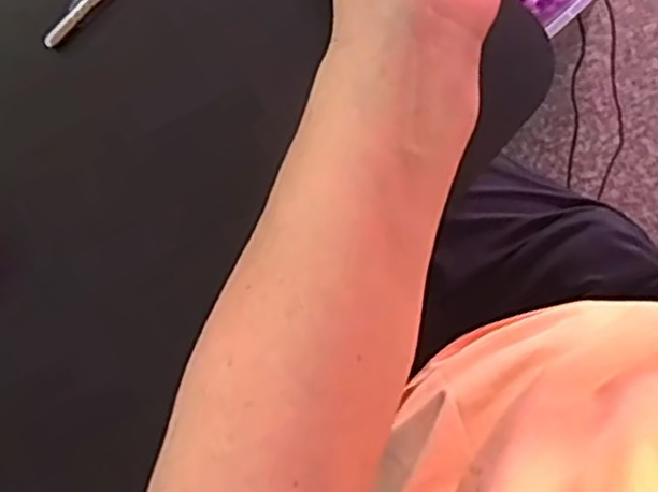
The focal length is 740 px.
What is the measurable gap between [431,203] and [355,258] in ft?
0.126

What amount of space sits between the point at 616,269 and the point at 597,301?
29 mm

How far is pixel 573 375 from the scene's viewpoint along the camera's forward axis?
15.60 inches

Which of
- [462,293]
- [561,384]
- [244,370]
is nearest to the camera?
[244,370]

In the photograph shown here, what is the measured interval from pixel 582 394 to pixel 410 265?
160 mm

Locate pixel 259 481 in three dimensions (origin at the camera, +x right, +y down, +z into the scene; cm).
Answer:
(-2.1, 6.9, 23.9)

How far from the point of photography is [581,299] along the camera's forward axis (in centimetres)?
48.8

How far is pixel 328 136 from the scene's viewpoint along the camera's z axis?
24.3 centimetres

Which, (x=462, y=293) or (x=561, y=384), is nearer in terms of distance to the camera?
(x=561, y=384)

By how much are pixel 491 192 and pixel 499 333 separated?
0.353 ft

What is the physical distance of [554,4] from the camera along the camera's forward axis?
0.734m

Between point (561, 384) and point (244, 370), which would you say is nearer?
point (244, 370)

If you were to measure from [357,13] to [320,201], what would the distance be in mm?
65

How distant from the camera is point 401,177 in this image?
0.248 meters

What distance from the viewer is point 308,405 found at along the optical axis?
24.4 cm

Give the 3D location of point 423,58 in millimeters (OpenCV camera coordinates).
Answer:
(32, -64, 241)

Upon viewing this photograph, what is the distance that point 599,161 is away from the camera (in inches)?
42.05

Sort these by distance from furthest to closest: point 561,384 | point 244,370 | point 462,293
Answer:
point 462,293 > point 561,384 > point 244,370

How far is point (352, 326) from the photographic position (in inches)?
9.69

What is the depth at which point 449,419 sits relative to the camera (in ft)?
1.432

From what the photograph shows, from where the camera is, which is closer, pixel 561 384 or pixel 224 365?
pixel 224 365

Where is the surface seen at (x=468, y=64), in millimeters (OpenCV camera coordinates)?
(49, -64, 253)
